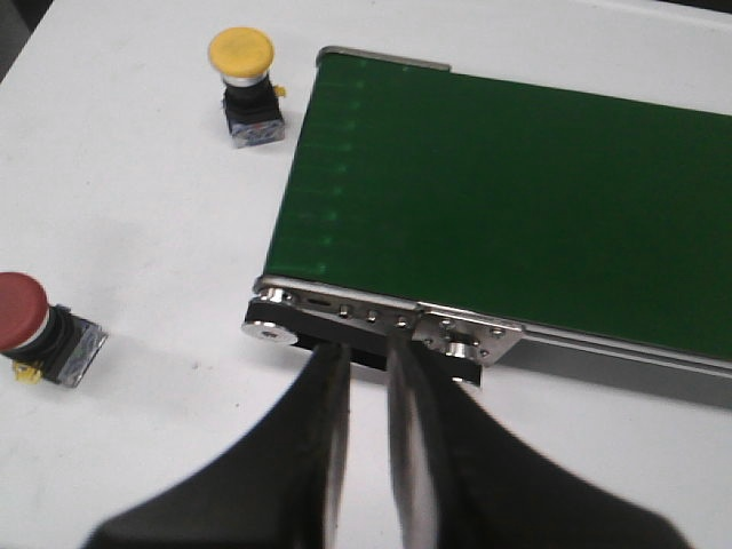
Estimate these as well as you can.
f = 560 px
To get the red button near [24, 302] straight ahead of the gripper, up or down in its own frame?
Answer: down
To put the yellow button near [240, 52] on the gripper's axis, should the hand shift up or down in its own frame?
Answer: up
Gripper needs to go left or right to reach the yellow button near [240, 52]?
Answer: left
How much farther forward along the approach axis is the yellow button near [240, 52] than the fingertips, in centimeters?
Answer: about 25.3 cm
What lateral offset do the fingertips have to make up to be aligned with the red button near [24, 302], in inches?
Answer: 6.0 in to the left
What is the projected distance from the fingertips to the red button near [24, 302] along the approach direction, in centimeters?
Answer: about 13.7 cm
